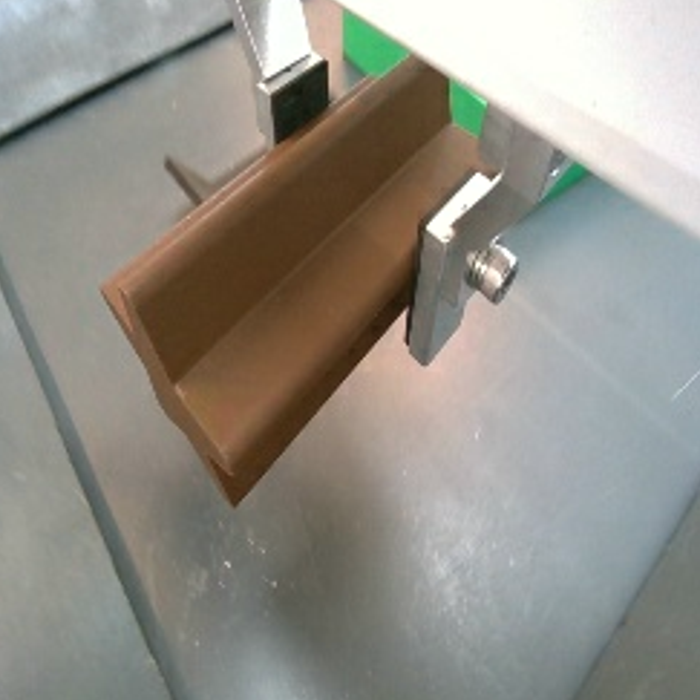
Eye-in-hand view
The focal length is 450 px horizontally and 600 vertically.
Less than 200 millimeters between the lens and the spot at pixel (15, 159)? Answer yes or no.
No.

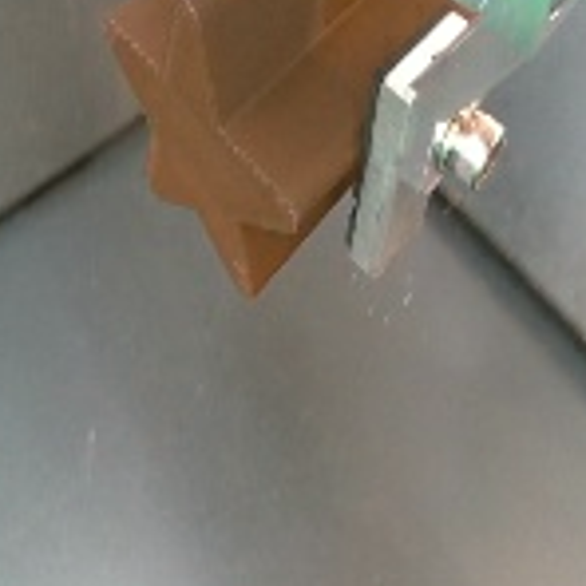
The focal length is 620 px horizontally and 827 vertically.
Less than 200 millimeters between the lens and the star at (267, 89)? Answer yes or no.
Yes.

